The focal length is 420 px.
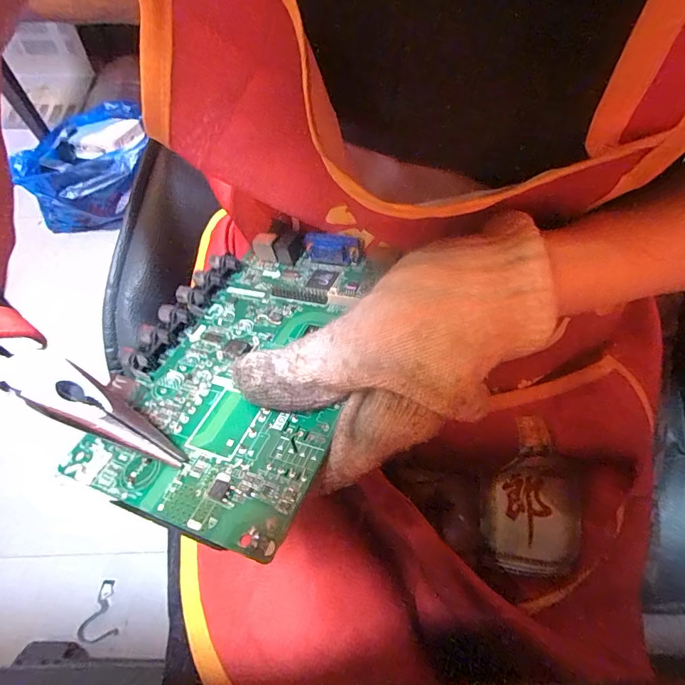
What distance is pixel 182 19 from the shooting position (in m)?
0.14

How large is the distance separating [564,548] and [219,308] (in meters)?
0.26

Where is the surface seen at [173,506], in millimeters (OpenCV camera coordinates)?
(-57, 55, 141)

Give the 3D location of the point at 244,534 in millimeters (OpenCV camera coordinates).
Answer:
(-30, 60, 131)

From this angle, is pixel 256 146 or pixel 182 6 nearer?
pixel 182 6

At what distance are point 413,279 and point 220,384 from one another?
0.294ft

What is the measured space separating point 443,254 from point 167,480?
12.9 cm

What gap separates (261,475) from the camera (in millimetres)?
143

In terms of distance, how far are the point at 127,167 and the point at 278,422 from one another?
1080 mm

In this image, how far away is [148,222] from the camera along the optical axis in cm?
37.0

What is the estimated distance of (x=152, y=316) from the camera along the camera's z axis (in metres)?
0.37

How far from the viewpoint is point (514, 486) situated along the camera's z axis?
274mm

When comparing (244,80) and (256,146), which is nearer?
(244,80)

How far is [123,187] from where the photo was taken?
39.81 inches

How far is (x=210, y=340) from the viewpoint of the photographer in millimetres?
196

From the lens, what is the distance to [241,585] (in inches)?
9.28

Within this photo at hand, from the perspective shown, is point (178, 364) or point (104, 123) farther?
point (104, 123)

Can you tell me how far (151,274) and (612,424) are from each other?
14.57 inches

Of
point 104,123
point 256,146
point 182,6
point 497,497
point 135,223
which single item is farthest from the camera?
point 104,123

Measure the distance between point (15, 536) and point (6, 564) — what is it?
4.5 centimetres

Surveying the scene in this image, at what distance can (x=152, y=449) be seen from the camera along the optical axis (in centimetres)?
14.8

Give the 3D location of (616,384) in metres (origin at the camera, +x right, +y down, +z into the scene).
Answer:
(0.176, 0.027, 0.270)

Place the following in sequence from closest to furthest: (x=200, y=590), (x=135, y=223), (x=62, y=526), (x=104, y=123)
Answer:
(x=200, y=590)
(x=135, y=223)
(x=62, y=526)
(x=104, y=123)
